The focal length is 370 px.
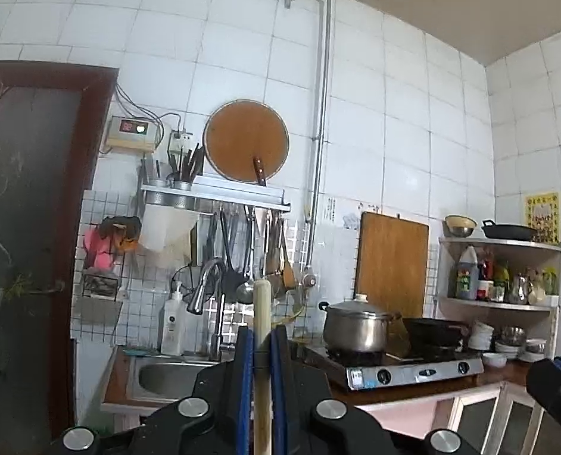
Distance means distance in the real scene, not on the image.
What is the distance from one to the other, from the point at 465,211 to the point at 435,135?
1.602ft

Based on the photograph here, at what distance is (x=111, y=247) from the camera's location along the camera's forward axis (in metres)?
1.293

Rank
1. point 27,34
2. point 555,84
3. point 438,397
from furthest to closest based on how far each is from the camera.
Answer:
1. point 555,84
2. point 27,34
3. point 438,397

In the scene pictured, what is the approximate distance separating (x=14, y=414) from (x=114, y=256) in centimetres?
87.8

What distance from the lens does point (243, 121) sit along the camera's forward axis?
1543 mm

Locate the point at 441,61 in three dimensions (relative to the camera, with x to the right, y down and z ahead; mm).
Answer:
(1069, -1102, 2088)

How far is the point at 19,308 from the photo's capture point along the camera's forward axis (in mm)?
1194

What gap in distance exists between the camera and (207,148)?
1479mm

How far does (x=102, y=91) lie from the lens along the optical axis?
4.449ft

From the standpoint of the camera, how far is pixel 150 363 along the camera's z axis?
1.162 metres

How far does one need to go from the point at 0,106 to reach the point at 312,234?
1527 mm

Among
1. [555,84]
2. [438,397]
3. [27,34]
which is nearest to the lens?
[438,397]

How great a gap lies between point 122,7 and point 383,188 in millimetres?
1564

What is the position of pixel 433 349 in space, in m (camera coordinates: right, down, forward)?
(0.646, 0.499, 1.382)

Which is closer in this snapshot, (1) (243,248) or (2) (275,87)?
(1) (243,248)

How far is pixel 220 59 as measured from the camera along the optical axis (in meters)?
1.548

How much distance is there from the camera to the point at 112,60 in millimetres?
1376

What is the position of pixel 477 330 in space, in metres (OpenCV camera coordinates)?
(1.114, 0.560, 1.797)

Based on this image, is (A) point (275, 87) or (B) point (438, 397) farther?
(A) point (275, 87)

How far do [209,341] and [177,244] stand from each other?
1.336ft

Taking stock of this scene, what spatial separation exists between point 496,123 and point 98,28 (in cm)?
246.9

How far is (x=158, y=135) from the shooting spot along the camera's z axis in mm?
1397

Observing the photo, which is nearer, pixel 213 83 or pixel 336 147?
pixel 213 83
